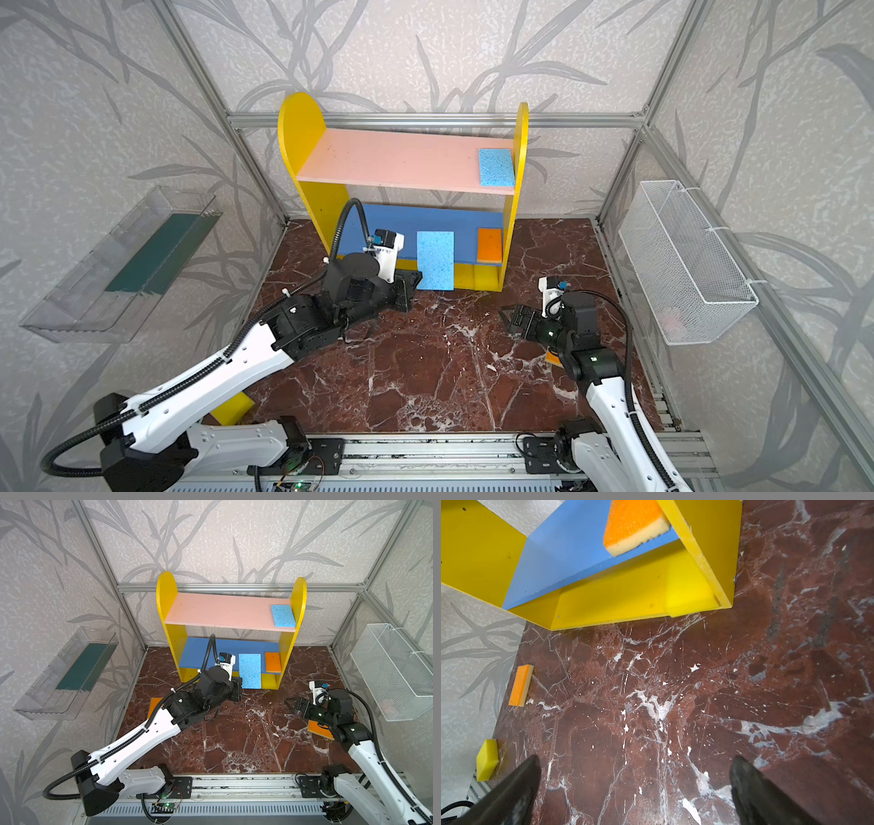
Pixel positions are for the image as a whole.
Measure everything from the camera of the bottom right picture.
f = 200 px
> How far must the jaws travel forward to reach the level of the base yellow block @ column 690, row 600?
Approximately 20.3 cm.
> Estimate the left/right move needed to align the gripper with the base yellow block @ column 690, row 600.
Should be 8.0 cm to the right.
